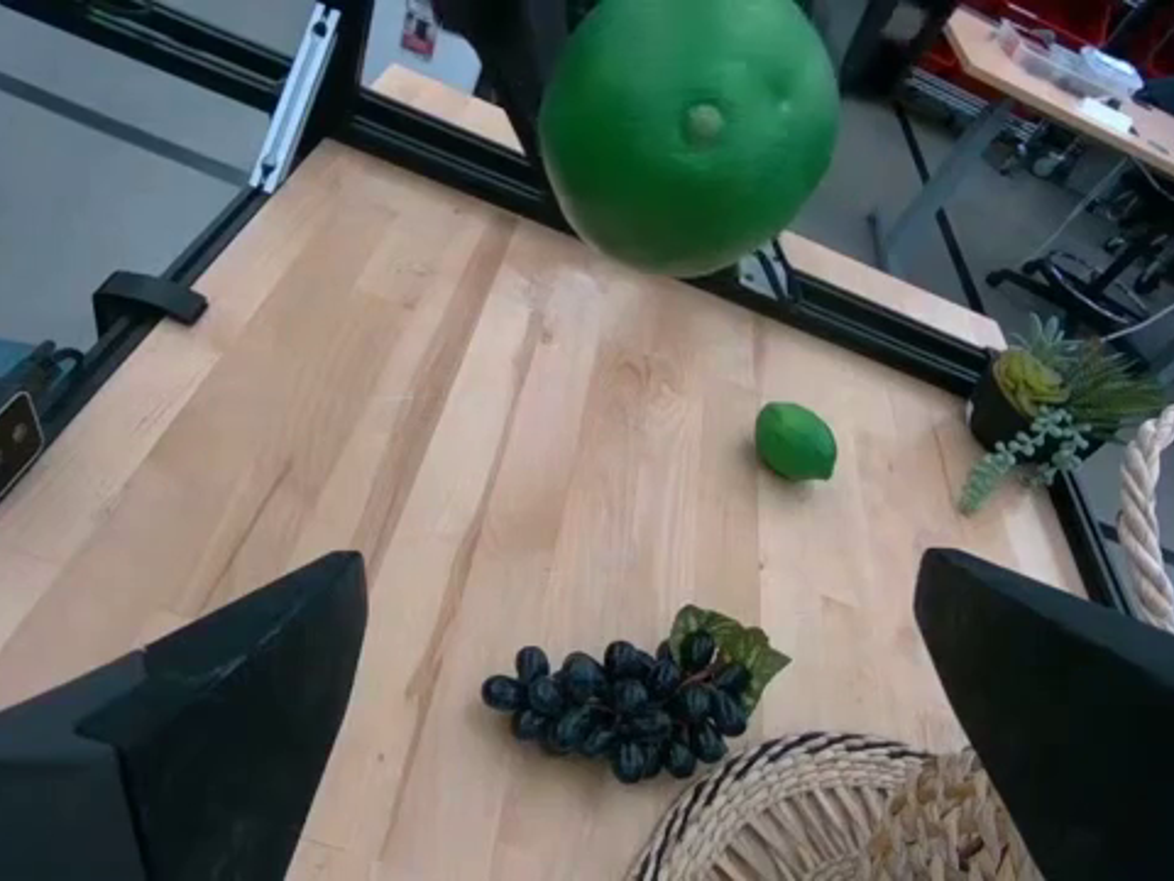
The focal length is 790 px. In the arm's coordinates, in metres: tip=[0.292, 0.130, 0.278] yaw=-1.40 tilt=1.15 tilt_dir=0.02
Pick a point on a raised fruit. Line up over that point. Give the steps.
Raised fruit: at (688, 123)
Spot straight below the gripper: below the image
Error right in the image ≈ 0.003 m
Error up in the image ≈ 0.083 m
Image right, in the arm's axes = (cos(yaw), sin(yaw)) = (cos(-1.40), sin(-1.40)) = (0.170, -0.985)
Image up, in the arm's axes = (-sin(yaw), cos(yaw)) = (0.985, 0.170)
Move = error right × image right + error up × image up = 0.003 × (0.170, -0.985) + 0.083 × (0.985, 0.170) = (0.082, 0.011) m
Goal = tip + move = (0.292, 0.130) + (0.082, 0.011) = (0.374, 0.141) m
Length of the move = √(0.082² + 0.011²) = 0.083 m
Lined up already (within 0.02 m)? 0.083 ≥ 0.02, so no
